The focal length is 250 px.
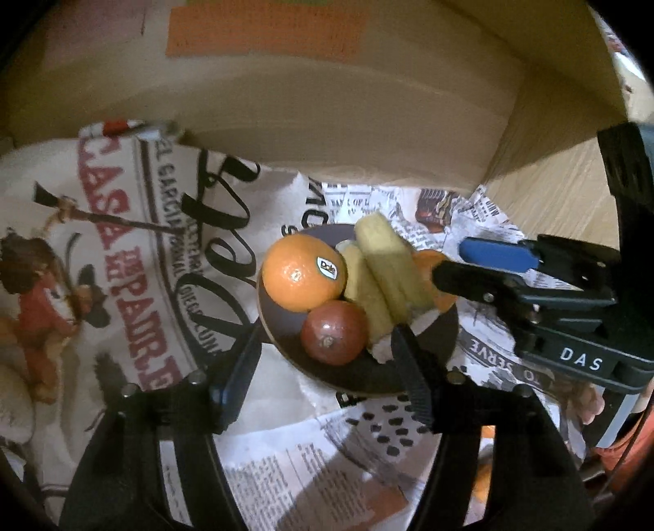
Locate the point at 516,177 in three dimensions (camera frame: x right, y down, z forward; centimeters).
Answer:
(33.8, -15.3, 33.4)

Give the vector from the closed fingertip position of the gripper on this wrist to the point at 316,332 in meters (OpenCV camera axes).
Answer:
(-0.007, 0.011, 0.033)

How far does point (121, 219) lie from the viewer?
143 millimetres

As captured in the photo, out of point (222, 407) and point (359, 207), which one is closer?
point (222, 407)

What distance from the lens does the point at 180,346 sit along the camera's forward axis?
0.172 metres

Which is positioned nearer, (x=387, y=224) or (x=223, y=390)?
(x=223, y=390)

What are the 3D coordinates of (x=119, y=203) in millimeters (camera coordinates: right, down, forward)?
(-153, -45, 135)

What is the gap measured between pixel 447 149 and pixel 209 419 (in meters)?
0.434

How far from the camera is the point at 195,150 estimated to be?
0.159m

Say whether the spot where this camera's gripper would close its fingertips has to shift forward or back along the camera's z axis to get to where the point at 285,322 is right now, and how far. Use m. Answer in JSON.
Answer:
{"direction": "forward", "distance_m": 0.066}

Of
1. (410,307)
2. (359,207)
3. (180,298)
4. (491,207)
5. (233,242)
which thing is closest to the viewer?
(410,307)

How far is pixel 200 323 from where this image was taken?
0.621 ft

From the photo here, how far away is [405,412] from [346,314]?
99mm

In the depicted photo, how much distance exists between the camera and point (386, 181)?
364 mm

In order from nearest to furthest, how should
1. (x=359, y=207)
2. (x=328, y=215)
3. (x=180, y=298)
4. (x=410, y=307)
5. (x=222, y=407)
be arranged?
(x=222, y=407) → (x=410, y=307) → (x=180, y=298) → (x=328, y=215) → (x=359, y=207)

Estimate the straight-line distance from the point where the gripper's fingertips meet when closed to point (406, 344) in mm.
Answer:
47

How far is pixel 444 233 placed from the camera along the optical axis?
0.373 m

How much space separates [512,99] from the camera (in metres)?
0.278

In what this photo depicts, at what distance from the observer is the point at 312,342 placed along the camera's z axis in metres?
0.163

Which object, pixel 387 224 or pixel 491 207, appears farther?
pixel 491 207

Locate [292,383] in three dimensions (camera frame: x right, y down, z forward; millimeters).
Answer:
(-26, 92, 176)

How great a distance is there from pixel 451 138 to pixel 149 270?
0.433 metres

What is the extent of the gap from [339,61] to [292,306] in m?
0.261

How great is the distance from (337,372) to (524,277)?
382 millimetres

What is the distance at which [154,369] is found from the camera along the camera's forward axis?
0.152 meters

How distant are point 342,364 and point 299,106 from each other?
264mm

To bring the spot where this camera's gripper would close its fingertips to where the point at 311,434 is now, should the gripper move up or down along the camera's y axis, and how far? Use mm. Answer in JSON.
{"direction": "down", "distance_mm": 88}
